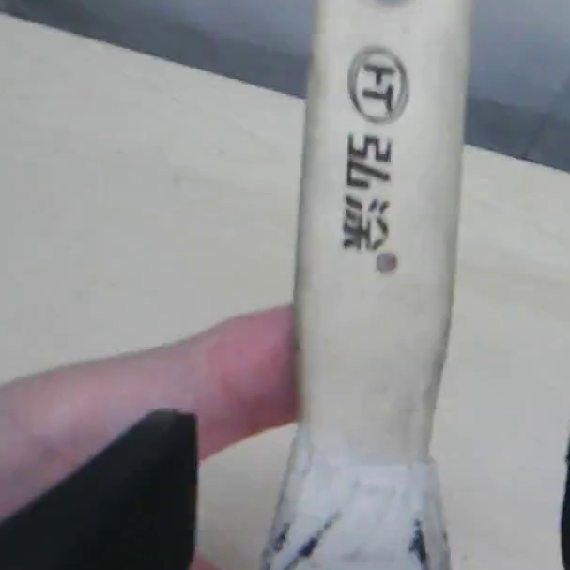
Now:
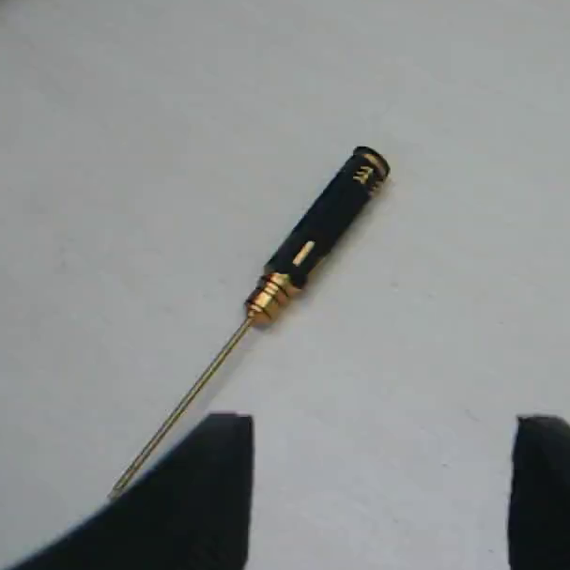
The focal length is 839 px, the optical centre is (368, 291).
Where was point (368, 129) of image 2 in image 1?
out of view
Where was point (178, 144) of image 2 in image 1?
out of view
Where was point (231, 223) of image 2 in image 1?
out of view
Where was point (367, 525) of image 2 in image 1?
out of view
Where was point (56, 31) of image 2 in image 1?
out of view
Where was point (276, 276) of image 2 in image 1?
out of view
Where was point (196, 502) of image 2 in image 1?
on the gripper
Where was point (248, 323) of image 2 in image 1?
out of view
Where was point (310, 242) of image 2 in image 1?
out of view
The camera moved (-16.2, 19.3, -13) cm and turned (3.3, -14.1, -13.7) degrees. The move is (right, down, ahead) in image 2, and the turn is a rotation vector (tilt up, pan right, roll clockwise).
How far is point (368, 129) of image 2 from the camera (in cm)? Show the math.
Match in image 1: out of view, so can't triangulate
Depth by eye ≈ 37.3 cm
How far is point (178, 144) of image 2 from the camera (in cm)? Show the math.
Match in image 1: out of view, so can't triangulate
Depth by eye ≈ 37.8 cm
